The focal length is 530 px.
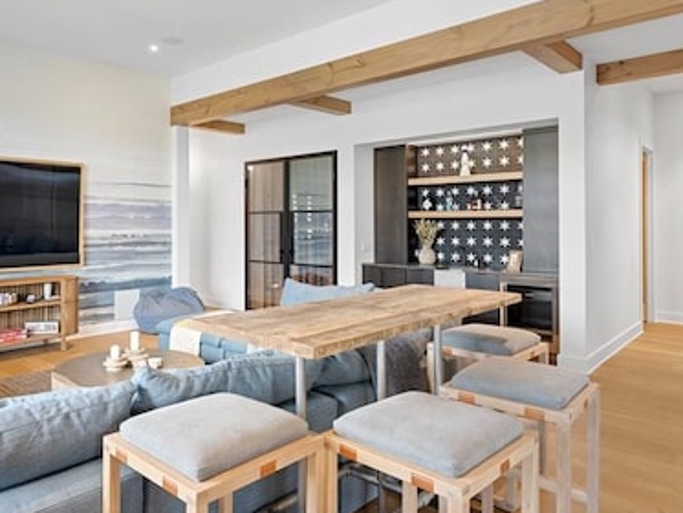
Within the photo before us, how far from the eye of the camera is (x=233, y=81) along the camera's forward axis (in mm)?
5077

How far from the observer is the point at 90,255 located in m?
5.25

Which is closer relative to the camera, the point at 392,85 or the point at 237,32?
the point at 237,32

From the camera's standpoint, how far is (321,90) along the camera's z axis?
4.37 m

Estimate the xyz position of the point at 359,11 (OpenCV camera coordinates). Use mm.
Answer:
(128, -1906, 4051)

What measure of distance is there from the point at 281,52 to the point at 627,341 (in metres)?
4.54

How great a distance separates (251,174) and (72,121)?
2.92 metres

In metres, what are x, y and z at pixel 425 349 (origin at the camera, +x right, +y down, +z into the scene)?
(0.42, 0.48, 2.96)

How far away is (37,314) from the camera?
4832 mm

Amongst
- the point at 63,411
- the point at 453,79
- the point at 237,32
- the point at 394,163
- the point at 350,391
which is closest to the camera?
the point at 63,411

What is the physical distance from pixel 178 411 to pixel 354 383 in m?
1.10

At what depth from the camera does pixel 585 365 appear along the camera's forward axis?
488 centimetres

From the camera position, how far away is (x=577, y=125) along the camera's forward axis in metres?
4.80

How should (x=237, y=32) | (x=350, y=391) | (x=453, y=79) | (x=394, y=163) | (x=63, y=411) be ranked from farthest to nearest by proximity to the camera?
(x=394, y=163) > (x=453, y=79) > (x=237, y=32) > (x=350, y=391) > (x=63, y=411)

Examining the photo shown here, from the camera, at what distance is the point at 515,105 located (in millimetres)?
5127

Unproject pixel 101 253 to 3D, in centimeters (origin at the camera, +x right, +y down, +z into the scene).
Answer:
(-259, -2, 535)

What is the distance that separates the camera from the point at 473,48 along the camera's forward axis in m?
3.51

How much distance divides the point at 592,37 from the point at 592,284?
2004 millimetres

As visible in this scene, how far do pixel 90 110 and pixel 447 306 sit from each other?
4578mm

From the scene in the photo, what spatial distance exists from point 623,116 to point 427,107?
1895 mm

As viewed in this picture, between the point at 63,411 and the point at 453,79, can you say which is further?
the point at 453,79

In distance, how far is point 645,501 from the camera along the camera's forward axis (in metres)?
2.80

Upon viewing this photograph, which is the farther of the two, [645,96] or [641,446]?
[645,96]
